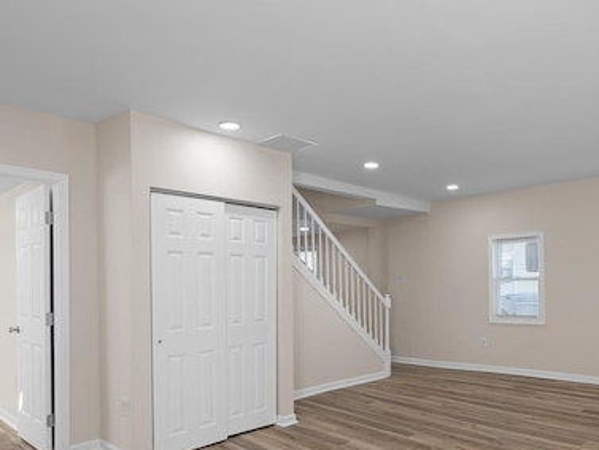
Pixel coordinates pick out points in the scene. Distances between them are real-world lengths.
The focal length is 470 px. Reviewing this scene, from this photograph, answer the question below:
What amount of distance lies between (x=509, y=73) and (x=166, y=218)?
2794 mm

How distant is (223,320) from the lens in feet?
14.0

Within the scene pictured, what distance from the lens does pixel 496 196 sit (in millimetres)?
6739

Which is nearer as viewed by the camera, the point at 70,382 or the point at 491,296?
the point at 70,382

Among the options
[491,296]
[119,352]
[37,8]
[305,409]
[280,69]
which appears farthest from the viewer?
[491,296]

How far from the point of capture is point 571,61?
271 cm

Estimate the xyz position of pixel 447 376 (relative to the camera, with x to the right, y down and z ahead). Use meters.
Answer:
(2.19, 2.24, 6.44)

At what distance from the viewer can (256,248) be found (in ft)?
15.2

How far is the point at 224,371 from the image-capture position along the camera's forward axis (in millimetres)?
4220

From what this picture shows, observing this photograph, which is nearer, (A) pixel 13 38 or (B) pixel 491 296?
(A) pixel 13 38

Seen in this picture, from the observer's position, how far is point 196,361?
405 cm

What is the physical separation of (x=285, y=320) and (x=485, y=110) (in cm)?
268

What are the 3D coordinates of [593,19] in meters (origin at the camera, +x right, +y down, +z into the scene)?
(1.48, -1.03, 2.28)

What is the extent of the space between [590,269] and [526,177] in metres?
1.50

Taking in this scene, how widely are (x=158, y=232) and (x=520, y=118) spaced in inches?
120

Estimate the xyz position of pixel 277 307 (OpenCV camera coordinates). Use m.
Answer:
(-0.20, 0.84, 4.68)

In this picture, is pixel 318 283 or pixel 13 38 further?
pixel 318 283

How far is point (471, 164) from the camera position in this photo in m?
5.17

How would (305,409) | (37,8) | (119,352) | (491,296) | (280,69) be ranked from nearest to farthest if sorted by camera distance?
(37,8) → (280,69) → (119,352) → (305,409) → (491,296)

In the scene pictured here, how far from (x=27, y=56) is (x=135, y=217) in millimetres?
1200

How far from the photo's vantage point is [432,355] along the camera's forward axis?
24.0ft

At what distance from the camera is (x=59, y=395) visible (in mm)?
3927

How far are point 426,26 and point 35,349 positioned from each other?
156 inches
